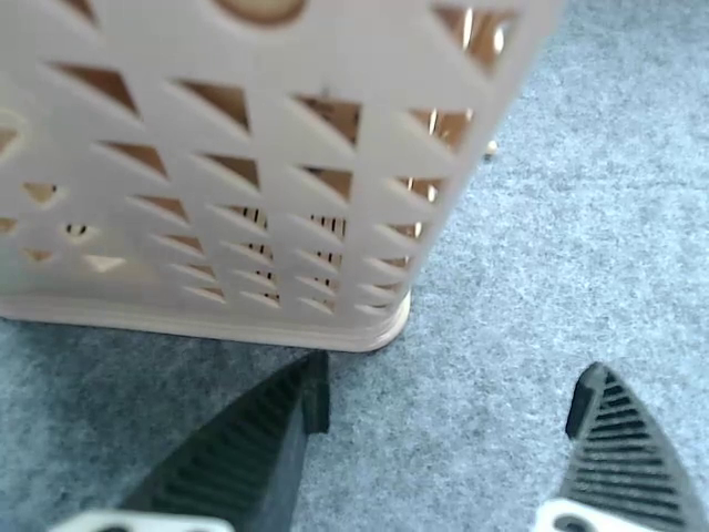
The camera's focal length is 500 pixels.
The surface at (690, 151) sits 22.8 centimetres from the camera.
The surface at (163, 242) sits 11.7 centimetres from the camera.
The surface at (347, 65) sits 6.6 centimetres from the camera.
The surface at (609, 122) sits 23.0 centimetres from the camera.
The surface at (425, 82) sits 6.8 centimetres from the camera.
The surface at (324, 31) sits 6.2 centimetres from the camera.
